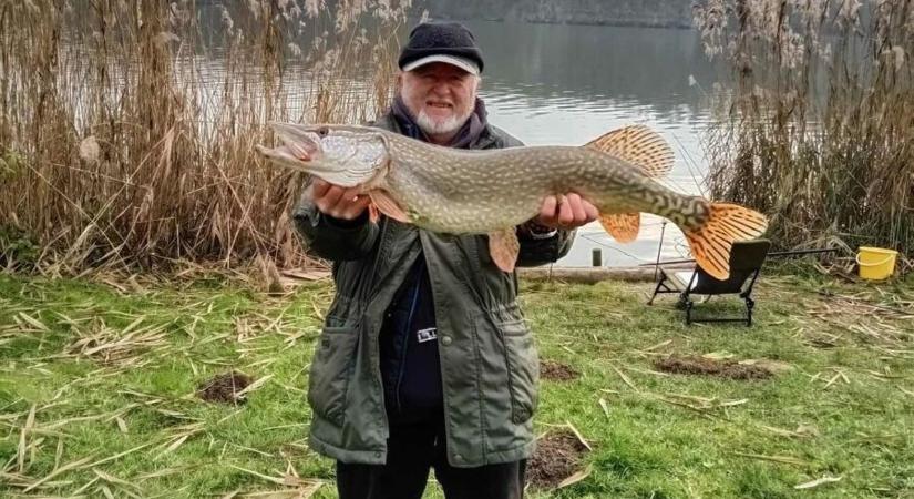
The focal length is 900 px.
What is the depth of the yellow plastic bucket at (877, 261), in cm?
684.0
